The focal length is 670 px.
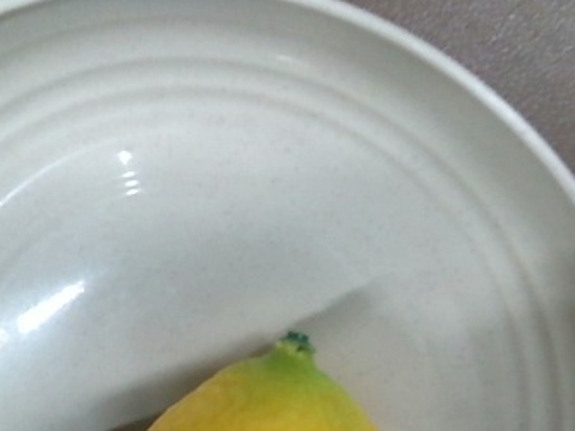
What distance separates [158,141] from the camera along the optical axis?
0.470ft

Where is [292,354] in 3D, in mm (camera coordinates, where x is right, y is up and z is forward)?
(1, -29, 135)

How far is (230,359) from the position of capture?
148mm

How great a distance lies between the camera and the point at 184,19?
0.431 ft

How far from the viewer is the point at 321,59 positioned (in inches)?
5.20

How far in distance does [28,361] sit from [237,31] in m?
0.089

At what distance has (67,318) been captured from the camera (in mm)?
151

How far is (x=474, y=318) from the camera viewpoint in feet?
0.466

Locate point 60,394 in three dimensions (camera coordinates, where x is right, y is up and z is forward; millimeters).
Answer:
(-53, -42, 152)

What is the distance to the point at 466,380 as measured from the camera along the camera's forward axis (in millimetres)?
144

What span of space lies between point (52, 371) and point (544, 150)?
11.7 cm

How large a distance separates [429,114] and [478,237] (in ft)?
0.091

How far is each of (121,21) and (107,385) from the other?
0.264 ft

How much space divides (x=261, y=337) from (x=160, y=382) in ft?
0.086

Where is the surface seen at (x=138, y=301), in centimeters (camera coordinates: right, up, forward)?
(-3.4, -2.0, 14.9)

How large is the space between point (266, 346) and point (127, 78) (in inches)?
2.55

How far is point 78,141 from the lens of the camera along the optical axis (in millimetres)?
143

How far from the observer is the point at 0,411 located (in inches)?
6.04
